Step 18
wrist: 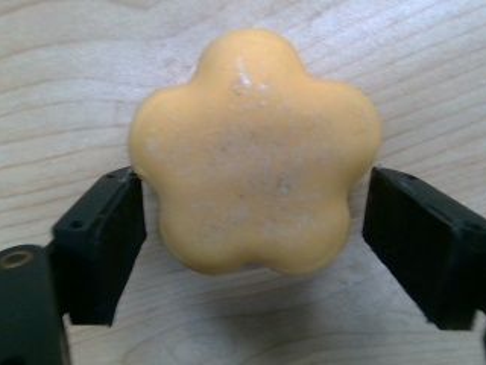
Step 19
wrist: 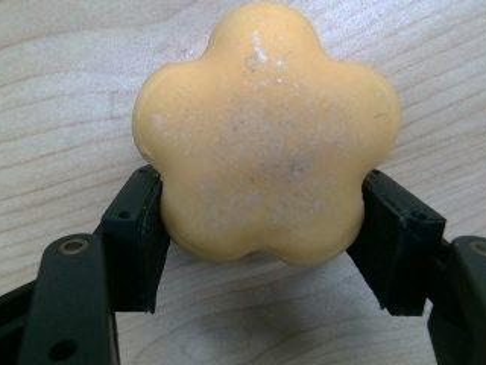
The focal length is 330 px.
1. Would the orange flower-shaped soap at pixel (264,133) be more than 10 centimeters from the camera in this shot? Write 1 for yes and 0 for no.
0
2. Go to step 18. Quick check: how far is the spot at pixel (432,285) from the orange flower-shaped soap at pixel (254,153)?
about 4.6 centimeters
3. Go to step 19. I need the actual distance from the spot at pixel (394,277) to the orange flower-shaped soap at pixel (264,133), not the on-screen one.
about 4.3 centimeters
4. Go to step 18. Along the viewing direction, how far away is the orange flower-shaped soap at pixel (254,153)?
about 7.2 centimeters
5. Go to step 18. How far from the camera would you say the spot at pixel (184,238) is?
about 8.3 centimeters
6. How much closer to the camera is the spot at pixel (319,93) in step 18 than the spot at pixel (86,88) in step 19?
3.0 centimeters
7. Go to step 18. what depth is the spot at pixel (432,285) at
about 7.1 centimeters
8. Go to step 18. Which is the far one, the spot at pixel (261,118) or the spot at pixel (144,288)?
the spot at pixel (144,288)
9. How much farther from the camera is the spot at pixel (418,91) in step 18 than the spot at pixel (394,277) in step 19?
3.1 centimeters
